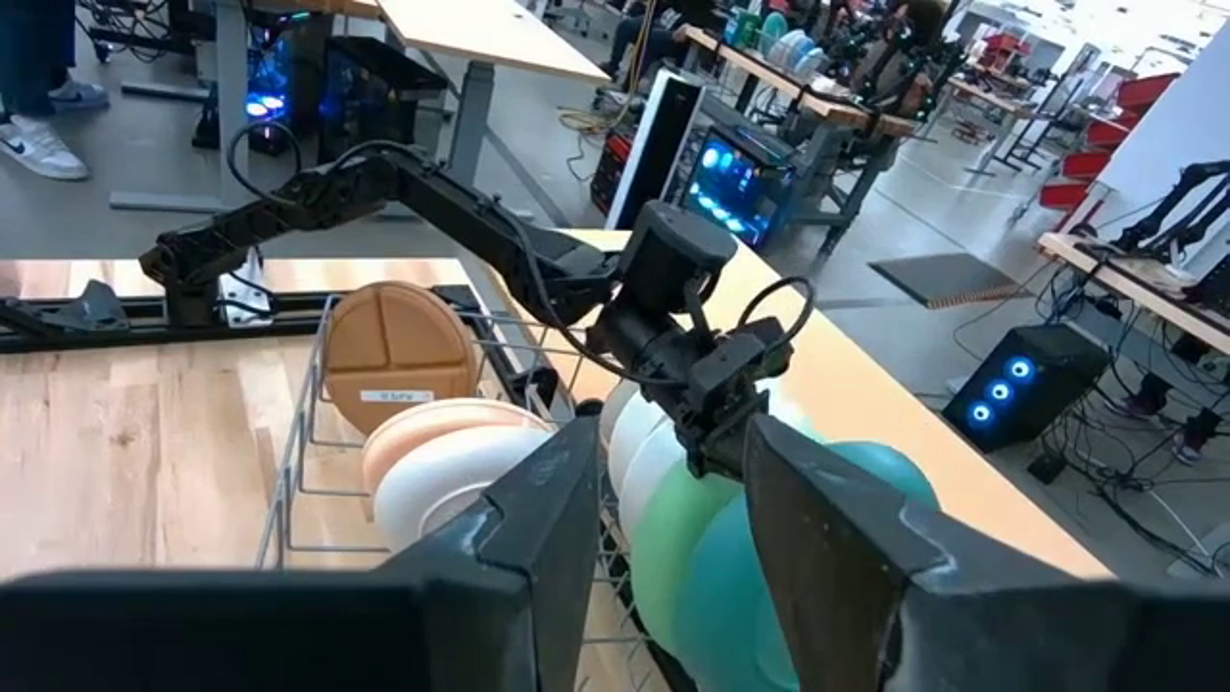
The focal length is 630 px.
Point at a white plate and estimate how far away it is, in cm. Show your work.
Pixel: (446, 471)
Edge pixels: (377, 523), (512, 427)
Size in pixels = sqrt((512 - 377)^2 + (523 - 427)^2) = 166 px
Physical size ≈ 13.8 cm
Distance from the camera = focal length * physical size / size in pixels = 630 * 13.8 / 166 = 52.4 cm
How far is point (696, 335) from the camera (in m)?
0.470
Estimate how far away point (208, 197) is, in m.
2.351
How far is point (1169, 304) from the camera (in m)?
2.105
